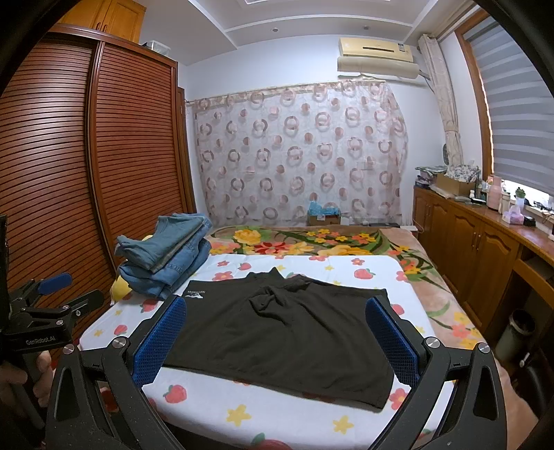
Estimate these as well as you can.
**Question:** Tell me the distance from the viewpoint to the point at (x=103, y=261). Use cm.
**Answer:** The depth is 66.2 centimeters.

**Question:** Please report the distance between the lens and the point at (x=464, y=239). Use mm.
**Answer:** Somewhere near 1079 millimeters.

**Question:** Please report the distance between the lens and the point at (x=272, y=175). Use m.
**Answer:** Its depth is about 2.138 meters.

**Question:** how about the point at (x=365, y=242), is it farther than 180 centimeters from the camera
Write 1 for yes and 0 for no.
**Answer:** 0

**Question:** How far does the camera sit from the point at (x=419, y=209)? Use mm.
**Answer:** I'd say 1788 millimeters.

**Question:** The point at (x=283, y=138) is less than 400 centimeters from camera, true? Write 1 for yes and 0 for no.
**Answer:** 1

